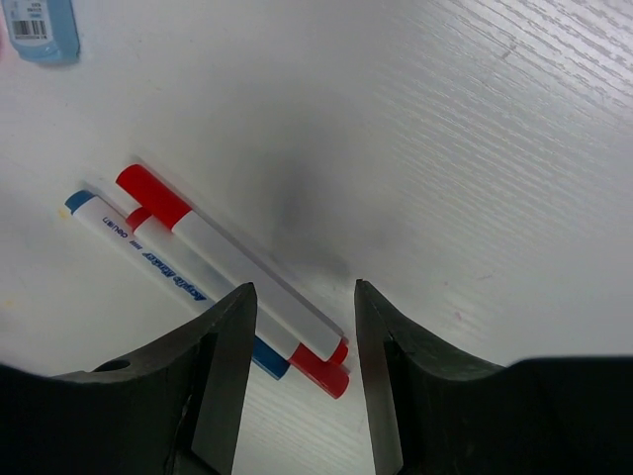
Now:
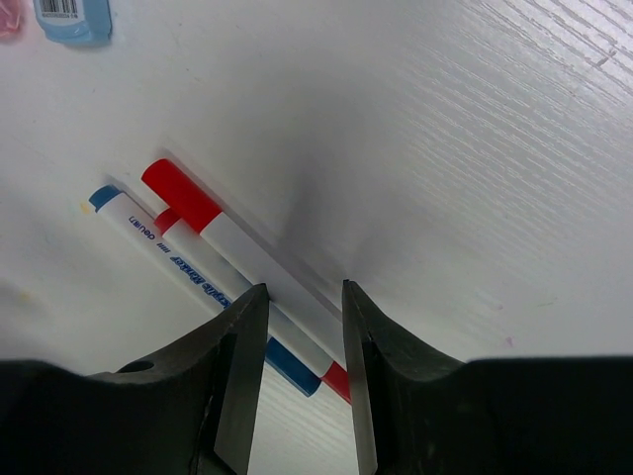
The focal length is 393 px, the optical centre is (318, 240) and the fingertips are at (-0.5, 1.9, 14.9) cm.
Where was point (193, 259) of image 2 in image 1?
[164, 254]
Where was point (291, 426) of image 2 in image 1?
[266, 413]
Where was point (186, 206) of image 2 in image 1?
[157, 204]
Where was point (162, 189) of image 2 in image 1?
[134, 190]
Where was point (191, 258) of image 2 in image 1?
[162, 253]
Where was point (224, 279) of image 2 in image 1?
[194, 272]
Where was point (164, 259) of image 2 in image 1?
[137, 255]
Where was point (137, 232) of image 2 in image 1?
[111, 231]
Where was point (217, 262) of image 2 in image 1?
[188, 256]
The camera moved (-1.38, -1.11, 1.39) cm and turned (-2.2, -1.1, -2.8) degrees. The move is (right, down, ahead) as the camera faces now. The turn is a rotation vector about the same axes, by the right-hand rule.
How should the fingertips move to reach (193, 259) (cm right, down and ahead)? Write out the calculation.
Match in image 1: (164, 254)
Lens distortion: small
Without the rotation = (164, 254) rotated by (2.2, 1.1, 2.8) degrees = (173, 232)
Parallax in y = 232 − 259 = -27 px
Pixels from centre = 232 − 240 = -8 px
Depth = (focal length × move down − pixels from centre × move ahead) ÷ parallax = (393 × (-1.11) − (-8) × 1.39) ÷ (-27) = (-436.23 − (-11.12)) ÷ (-27) = -425.11 ÷ (-27) = 15.7 cm
Right of the camera = (x − centre x) × depth ÷ focal length = (193 − 318) × 15.7 ÷ 393 = -5.0 cm
Down from the camera = (y − centre y) × depth ÷ focal length = (259 − 240) × 15.7 ÷ 393 = 0.8 cm
From the fingertips = (right, down, depth) − fingertips = (-5.0, 0.8, 15.7) − (-0.5, 1.9, 14.9) = (-4.5, -1.1, 0.8) cm
Between the fingers? maybe
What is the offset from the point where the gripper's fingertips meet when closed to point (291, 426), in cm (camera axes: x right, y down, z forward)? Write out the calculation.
Match in image 1: (266, 413)
Lens distortion: small
Without the rotation = (266, 413) rotated by (2.2, 1.1, 2.8) degrees = (267, 392)
Parallax in y = 392 − 426 = -34 px
Pixels from centre = 392 − 240 = 152 px
Depth = (focal length × move down − pixels from centre × move ahead) ÷ parallax = (393 × (-1.11) − 152 × 1.39) ÷ (-34) = (-436.23 − 211.28) ÷ (-34) = -647.51 ÷ (-34) = 19.0 cm
Right of the camera = (x − centre x) × depth ÷ focal length = (291 − 318) × 19.0 ÷ 393 = -1.3 cm
Down from the camera = (y − centre y) × depth ÷ focal length = (426 − 240) × 19.0 ÷ 393 = 9.0 cm
From the fingertips = (right, down, depth) − fingertips = (-1.3, 9.0, 19.0) − (-0.5, 1.9, 14.9) = (-0.8, 7.1, 4.1) cm
Between the fingers? no
